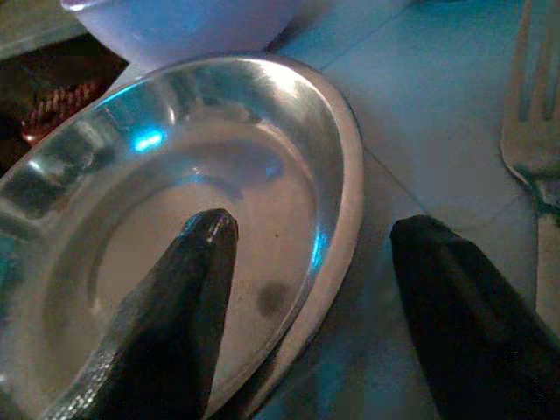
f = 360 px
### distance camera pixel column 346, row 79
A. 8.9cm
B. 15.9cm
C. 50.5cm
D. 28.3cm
B

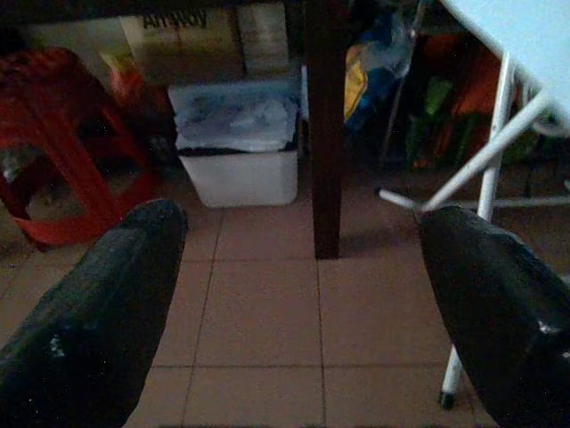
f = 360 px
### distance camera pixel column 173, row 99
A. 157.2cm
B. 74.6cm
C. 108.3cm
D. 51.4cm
C

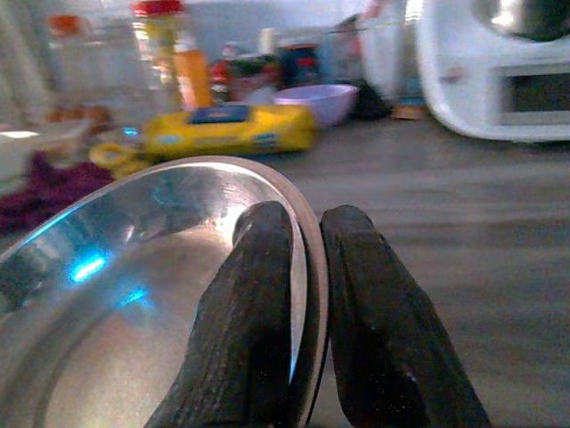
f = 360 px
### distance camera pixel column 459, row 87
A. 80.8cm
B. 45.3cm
B

